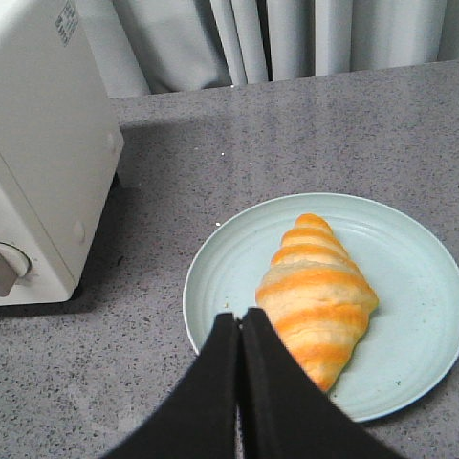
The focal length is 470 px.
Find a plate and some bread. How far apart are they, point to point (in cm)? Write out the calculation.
Plate: pixel (410, 344), depth ≈ 32.2 cm
Bread: pixel (315, 295), depth ≈ 30.9 cm
Difference across the image ≈ 7.6 cm
Depth difference = 32.2 - 30.9 = 1.3 cm
Total distance = sqrt(difference across the image^2 + depth difference^2) = sqrt(7.6^2 + 1.3^2) = 7.7 cm
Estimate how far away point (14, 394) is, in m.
0.335
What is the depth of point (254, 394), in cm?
7.8
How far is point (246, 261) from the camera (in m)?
0.391
